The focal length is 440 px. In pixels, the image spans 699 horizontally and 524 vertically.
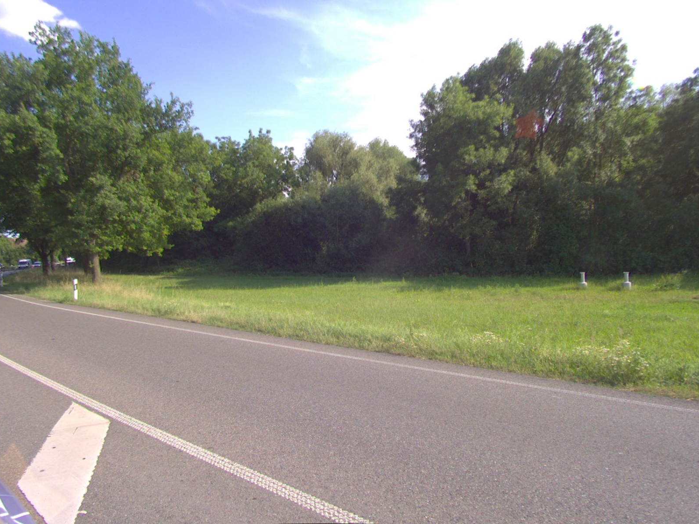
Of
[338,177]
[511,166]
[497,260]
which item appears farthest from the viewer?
[338,177]

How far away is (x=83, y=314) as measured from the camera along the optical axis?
536 inches

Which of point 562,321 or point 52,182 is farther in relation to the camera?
point 52,182

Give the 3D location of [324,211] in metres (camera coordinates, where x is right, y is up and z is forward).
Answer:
(-2.31, 4.62, 40.53)

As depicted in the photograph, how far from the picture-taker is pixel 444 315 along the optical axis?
48.1ft

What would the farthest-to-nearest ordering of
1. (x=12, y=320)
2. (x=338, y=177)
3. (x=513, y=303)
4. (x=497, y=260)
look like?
(x=338, y=177), (x=497, y=260), (x=513, y=303), (x=12, y=320)

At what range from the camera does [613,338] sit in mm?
10551

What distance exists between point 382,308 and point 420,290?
9449mm

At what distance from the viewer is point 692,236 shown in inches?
1135

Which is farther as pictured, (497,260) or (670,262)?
(497,260)

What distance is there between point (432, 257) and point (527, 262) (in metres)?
7.16

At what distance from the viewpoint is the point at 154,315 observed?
1322 centimetres

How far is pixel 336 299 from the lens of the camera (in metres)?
22.2

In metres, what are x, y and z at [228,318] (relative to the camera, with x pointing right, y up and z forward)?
(-3.23, -1.46, 11.51)

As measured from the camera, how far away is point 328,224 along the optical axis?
40.6m

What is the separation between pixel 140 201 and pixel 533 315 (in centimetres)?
2133

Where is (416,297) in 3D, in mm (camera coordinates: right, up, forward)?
(3393, -1746, 22171)

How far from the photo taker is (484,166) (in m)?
32.1

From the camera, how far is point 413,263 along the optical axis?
37565mm

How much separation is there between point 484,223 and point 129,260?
51930 millimetres

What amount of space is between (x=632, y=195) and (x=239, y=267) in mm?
36855

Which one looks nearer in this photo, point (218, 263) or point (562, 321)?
point (562, 321)

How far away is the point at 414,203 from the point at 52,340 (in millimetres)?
31025
